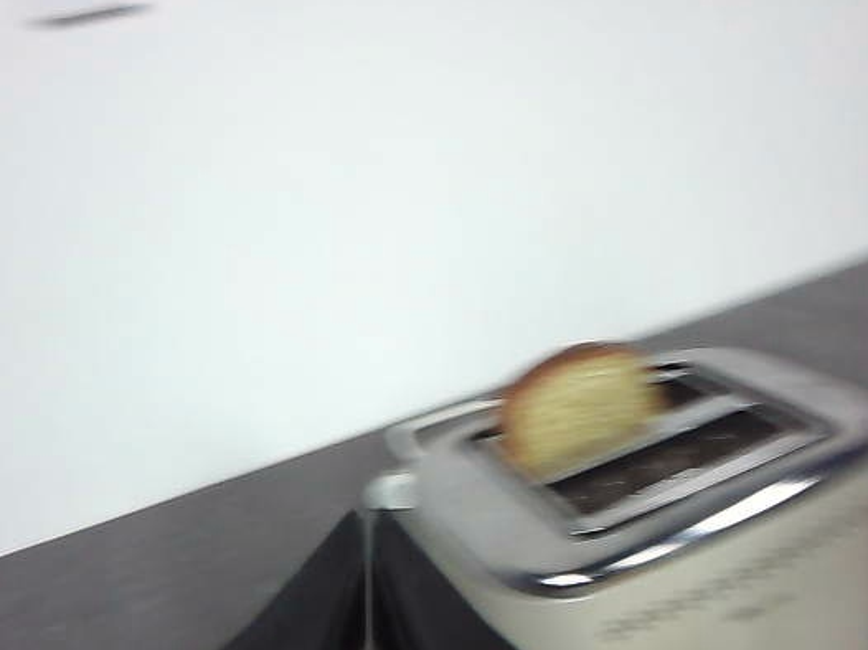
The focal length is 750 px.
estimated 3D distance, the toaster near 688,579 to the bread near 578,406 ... 5 inches
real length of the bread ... 4 inches
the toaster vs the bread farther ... the bread
